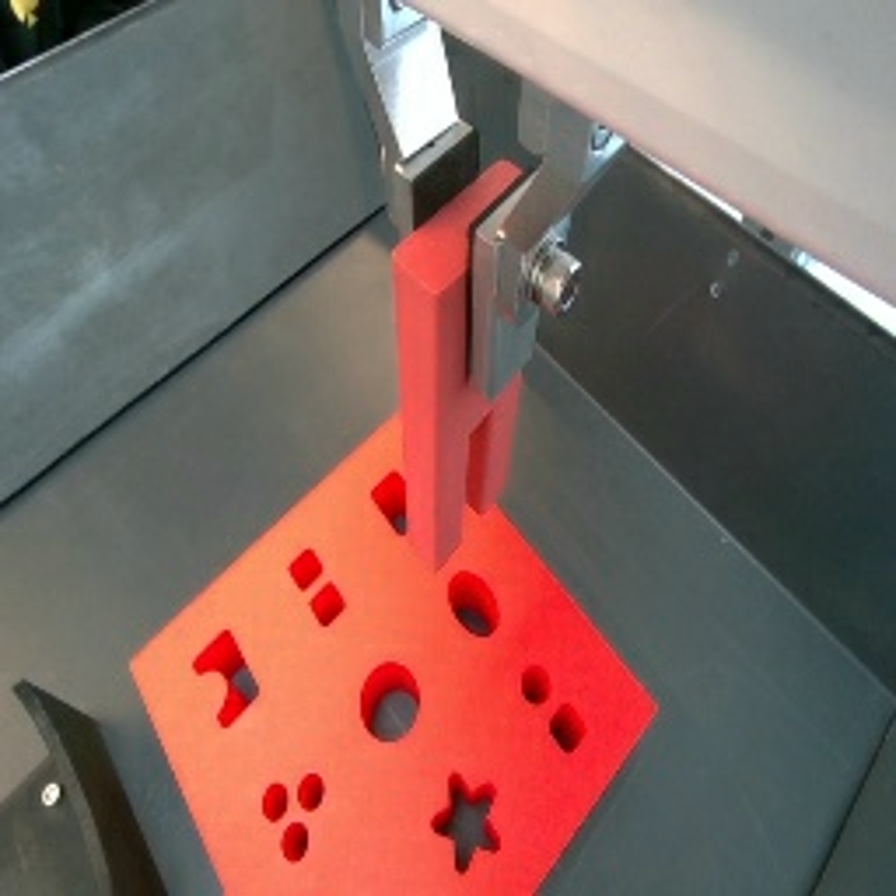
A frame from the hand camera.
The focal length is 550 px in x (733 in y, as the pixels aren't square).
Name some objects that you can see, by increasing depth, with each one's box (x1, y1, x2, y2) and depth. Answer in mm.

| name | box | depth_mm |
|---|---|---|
| black curved plastic part | [0, 682, 164, 896] | 290 |
| red board with holes | [133, 420, 654, 896] | 324 |

